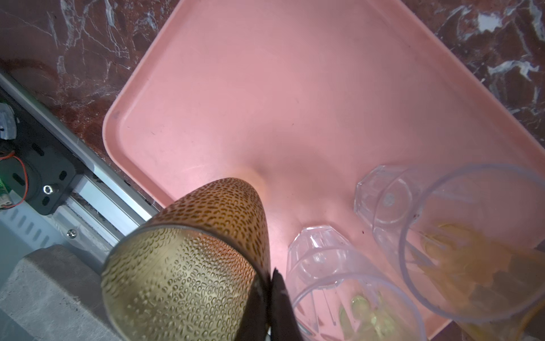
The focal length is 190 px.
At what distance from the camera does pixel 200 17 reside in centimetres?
18.2

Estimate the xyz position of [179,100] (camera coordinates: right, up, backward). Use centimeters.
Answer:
(-8.5, 6.7, -19.2)

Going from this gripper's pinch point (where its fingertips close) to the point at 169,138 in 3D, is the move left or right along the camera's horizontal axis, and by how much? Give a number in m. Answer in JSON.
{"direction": "left", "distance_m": 0.097}

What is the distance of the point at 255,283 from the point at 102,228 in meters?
0.225

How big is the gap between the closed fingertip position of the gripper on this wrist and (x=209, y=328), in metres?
0.046

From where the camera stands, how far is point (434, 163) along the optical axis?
0.604 ft

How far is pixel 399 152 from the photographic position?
0.185 m

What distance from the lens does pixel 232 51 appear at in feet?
0.602

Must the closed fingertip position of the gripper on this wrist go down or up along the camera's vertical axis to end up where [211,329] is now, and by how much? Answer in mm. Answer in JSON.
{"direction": "down", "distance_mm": 32}

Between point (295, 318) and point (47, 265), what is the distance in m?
0.259

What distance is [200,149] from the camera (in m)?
0.197

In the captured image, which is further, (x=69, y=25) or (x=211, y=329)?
(x=69, y=25)

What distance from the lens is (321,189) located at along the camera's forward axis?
0.194 metres

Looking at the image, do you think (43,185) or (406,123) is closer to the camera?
(406,123)

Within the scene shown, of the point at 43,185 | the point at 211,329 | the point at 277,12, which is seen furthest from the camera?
the point at 43,185

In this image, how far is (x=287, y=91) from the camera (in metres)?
0.185

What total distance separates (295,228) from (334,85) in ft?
0.448

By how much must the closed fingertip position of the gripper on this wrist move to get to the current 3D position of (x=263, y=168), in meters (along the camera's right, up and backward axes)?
(-0.001, 0.054, -0.100)

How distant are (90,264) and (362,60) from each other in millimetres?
350

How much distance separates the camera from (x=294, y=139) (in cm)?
19.0

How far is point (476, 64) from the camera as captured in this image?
175 mm

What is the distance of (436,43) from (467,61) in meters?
0.043

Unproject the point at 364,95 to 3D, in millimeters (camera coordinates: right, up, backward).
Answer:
(94, 67, -181)

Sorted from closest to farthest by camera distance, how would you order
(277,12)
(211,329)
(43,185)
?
(211,329)
(277,12)
(43,185)

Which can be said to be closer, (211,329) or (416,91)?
(211,329)

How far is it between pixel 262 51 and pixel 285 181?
0.118 metres

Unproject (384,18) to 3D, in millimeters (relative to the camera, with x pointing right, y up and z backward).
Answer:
(107, 128, -172)
